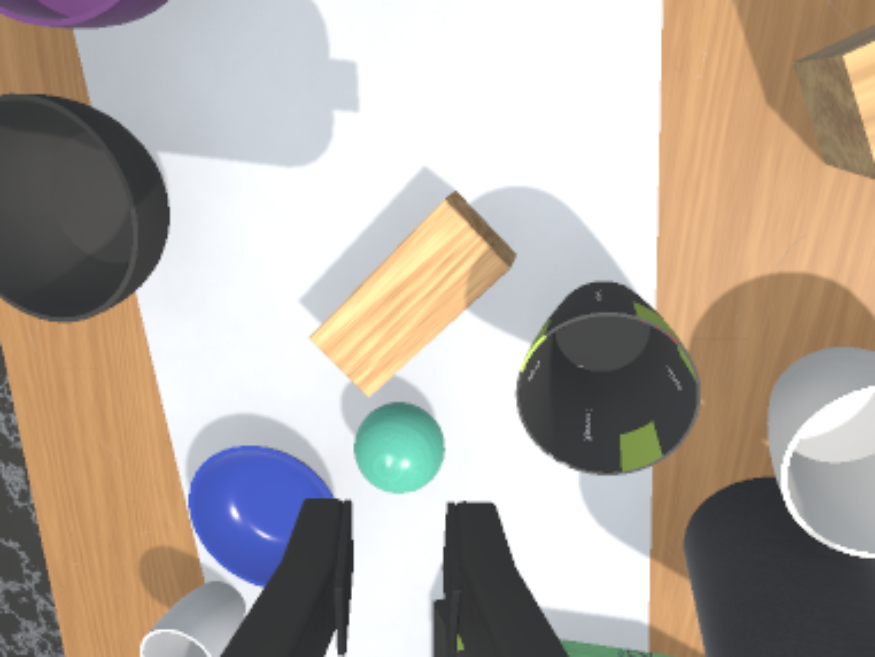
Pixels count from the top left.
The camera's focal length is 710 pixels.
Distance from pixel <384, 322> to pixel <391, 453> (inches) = 2
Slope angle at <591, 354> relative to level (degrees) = 1
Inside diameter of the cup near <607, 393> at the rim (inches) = 2
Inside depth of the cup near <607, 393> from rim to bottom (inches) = 3
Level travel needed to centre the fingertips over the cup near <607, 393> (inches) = 2
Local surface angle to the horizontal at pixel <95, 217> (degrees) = 0
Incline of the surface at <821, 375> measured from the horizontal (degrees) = 83
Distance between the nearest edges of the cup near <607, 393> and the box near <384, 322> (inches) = 1
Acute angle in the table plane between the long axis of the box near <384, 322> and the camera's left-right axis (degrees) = 45
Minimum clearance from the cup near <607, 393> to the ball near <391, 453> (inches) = 2
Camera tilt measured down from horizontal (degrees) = 69
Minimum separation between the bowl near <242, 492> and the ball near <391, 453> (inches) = 1
